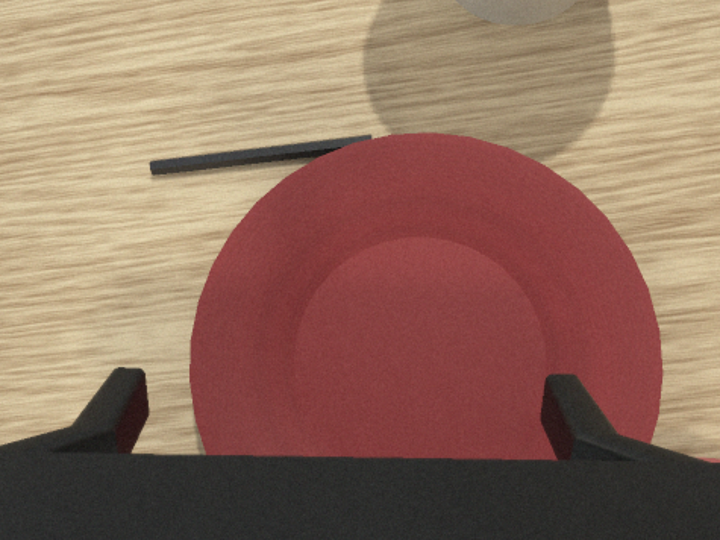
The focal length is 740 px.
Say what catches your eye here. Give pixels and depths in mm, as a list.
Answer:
- plate (419,310): 250 mm

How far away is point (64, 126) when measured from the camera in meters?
0.282

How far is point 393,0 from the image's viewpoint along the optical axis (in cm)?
27.8

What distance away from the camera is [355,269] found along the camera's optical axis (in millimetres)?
255

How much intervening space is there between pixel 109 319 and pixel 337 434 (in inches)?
3.66

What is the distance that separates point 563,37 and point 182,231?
15.3 centimetres

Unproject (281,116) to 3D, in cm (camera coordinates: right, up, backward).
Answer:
(-2.9, 5.7, -27.4)

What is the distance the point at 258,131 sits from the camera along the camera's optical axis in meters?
0.274

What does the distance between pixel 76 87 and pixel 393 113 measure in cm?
12.3

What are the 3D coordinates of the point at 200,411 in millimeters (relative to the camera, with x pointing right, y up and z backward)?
(-52, -46, -238)

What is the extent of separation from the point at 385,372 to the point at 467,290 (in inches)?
1.53

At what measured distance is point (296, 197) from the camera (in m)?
0.251

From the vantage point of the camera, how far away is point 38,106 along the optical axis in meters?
0.285

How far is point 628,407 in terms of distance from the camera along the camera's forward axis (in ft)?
0.745

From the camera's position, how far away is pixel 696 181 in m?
0.253
